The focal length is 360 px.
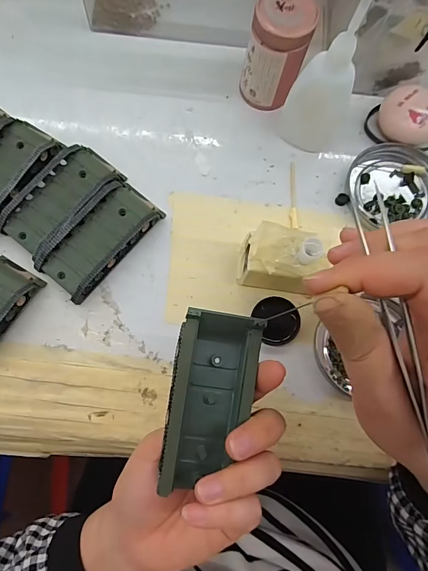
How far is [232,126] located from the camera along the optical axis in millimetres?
332

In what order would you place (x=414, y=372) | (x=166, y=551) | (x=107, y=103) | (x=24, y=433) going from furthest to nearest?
(x=107, y=103)
(x=24, y=433)
(x=166, y=551)
(x=414, y=372)

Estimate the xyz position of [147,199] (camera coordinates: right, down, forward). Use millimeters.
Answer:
(-54, -66, 298)

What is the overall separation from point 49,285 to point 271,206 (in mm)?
186

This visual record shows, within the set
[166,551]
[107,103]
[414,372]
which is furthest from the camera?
[107,103]

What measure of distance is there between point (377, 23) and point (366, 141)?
77 mm

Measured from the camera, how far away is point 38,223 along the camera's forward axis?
0.27 meters

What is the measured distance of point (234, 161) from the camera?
1.050 ft

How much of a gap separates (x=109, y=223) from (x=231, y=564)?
0.919 feet

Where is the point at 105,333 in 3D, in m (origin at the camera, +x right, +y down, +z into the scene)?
(-0.081, 0.036, 0.263)

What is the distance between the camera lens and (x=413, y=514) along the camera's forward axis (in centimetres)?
21.0

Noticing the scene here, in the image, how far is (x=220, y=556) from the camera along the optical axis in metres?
0.27

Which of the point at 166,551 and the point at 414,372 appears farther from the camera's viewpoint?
the point at 166,551

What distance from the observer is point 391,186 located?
32.8cm

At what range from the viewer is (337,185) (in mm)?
323

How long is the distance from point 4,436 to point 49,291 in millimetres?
108

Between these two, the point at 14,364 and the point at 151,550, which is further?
the point at 14,364

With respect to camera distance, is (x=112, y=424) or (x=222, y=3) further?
(x=222, y=3)

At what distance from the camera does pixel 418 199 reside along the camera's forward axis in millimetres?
325

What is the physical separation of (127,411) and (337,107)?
0.27 metres

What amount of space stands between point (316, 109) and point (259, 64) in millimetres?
56

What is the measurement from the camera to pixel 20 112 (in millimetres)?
313

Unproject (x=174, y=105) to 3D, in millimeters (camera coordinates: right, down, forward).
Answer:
(-36, -151, 332)
